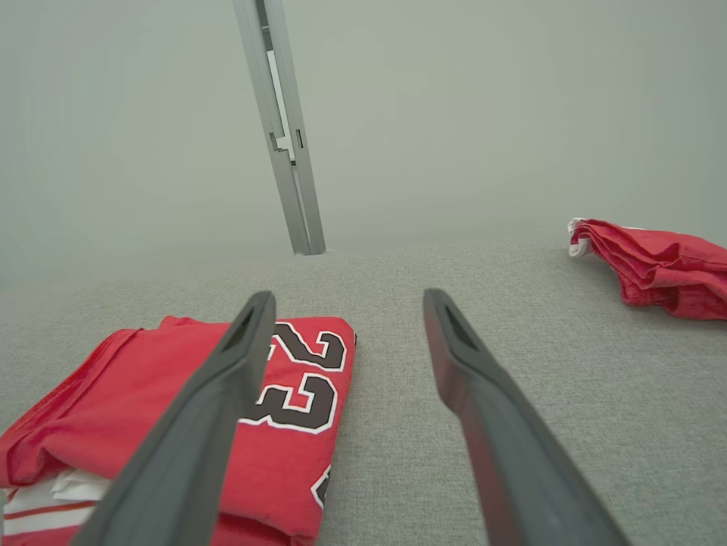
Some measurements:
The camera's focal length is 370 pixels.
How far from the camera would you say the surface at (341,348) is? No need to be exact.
Roughly 11 in
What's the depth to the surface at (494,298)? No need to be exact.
Roughly 14 in
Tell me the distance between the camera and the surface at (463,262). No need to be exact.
Roughly 17 in
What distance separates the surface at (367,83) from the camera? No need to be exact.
Roughly 26 in
